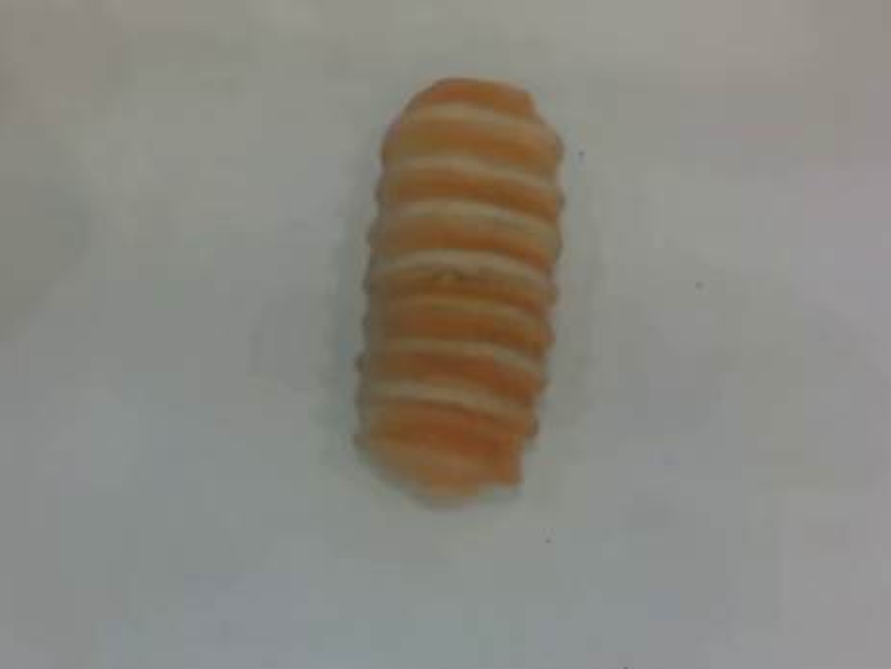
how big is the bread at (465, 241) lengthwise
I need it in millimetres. 145 mm.
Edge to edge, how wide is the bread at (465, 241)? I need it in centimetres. 6.1 cm.
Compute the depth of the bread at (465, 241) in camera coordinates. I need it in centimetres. 37.7 cm.
